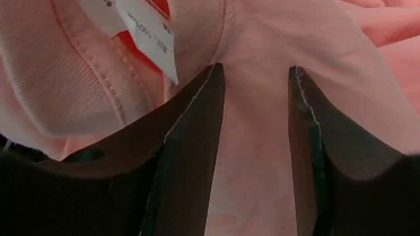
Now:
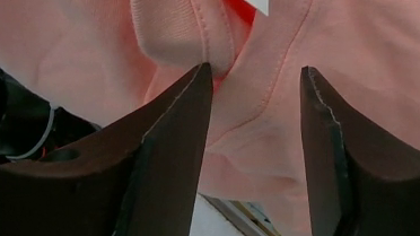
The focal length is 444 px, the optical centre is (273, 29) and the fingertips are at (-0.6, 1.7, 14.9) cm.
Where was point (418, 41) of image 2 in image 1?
[340, 70]
